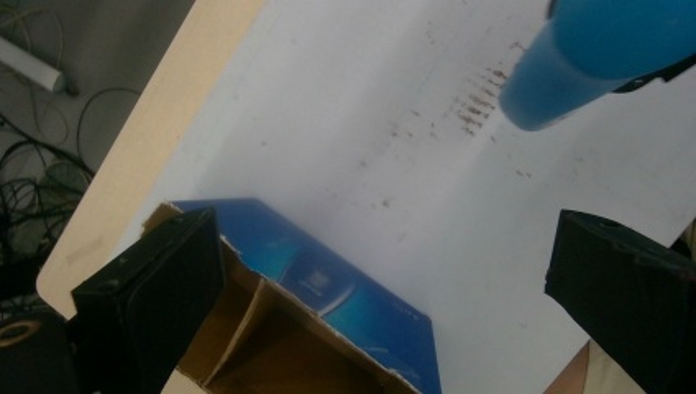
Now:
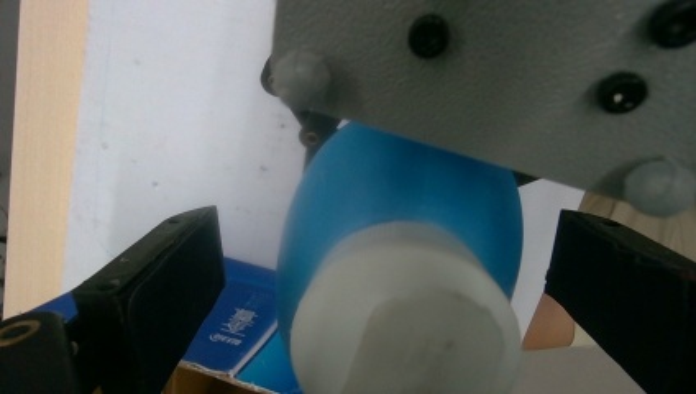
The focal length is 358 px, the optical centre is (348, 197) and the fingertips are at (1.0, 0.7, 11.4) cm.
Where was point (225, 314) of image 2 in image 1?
[307, 271]
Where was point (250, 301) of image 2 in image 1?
[323, 269]
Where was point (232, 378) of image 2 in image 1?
[318, 317]
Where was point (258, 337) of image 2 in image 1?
[336, 296]
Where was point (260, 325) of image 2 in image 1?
[334, 290]
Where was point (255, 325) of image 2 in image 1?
[330, 287]
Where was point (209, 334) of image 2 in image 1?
[297, 279]
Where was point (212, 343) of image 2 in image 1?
[301, 287]
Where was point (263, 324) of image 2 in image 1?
[338, 287]
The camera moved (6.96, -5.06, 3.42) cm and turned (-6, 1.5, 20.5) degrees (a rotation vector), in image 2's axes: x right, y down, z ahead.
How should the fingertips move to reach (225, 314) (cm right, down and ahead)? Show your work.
In image 1: (307, 271)
Lens distortion: small
With the camera's turn undone = (307, 271) rotated by (6, -1.5, -20.5) degrees = (320, 245)
Shift in x = 320 - 225 = 95 px
Pixels from centre = 320 - 348 = -28 px
Depth = (focal length * move right - pixels from centre * move ahead) / shift = (358 * 6.96 - (-28) * 3.42) / 95 = (2491.68 - (-95.76)) / 95 = 2587.44 / 95 = 27.2 cm
Right of the camera = (x - centre x) * depth / focal length = (225 - 348) * 27.2 / 358 = -9.3 cm
Down from the camera = (y - centre y) * depth / focal length = (314 - 197) * 27.2 / 358 = 8.9 cm
Offset = (right, down, depth) - fingertips = (-9.3, 8.9, 27.2) - (1.0, 0.7, 11.4) = (-10.3, 8.2, 15.8) cm
Would closing now pinch that exact spot? no
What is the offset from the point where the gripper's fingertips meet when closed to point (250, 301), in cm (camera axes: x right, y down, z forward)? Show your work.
In image 1: (323, 269)
Lens distortion: small
With the camera's turn undone = (323, 269) rotated by (6, -1.5, -20.5) degrees = (334, 237)
Shift in x = 334 - 250 = 84 px
Pixels from centre = 334 - 348 = -14 px
Depth = (focal length * move right - pixels from centre * move ahead) / shift = (358 * 6.96 - (-14) * 3.42) / 84 = (2491.68 - (-47.88)) / 84 = 2539.56 / 84 = 30.2 cm
Right of the camera = (x - centre x) * depth / focal length = (250 - 348) * 30.2 / 358 = -8.3 cm
Down from the camera = (y - centre y) * depth / focal length = (301 - 197) * 30.2 / 358 = 8.8 cm
Offset = (right, down, depth) - fingertips = (-8.3, 8.8, 30.2) - (1.0, 0.7, 11.4) = (-9.3, 8.1, 18.8) cm
Would closing now pinch that exact spot? no
